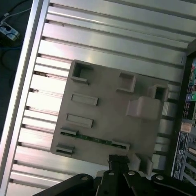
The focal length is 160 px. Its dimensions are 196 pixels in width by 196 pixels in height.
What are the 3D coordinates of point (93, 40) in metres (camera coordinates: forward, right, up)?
(0.363, -0.009, 0.128)

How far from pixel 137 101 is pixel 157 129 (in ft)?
0.491

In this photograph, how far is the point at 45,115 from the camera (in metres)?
0.358

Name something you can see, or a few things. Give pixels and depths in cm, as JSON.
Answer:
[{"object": "long thin green circuit-board stick", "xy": [94, 140], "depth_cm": 33.9}, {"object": "flat grey plastic holder tray", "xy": [100, 92], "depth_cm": 34.8}]

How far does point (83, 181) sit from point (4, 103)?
127.4 centimetres

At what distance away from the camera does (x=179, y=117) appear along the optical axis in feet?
1.087

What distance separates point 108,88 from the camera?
13.70 inches

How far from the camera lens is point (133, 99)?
34.5cm

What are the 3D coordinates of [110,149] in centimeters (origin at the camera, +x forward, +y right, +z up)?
(34.0, 2.7, -10.9)

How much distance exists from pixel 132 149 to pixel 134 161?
0.026 metres

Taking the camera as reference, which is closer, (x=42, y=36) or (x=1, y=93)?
(x=42, y=36)

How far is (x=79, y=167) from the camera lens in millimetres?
349

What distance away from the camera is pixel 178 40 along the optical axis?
0.356 metres

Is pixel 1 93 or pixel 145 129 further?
pixel 1 93

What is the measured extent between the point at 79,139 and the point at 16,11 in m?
1.263

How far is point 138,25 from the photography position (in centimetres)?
36.1

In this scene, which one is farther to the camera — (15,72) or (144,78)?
(15,72)

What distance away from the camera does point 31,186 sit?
35.2 cm
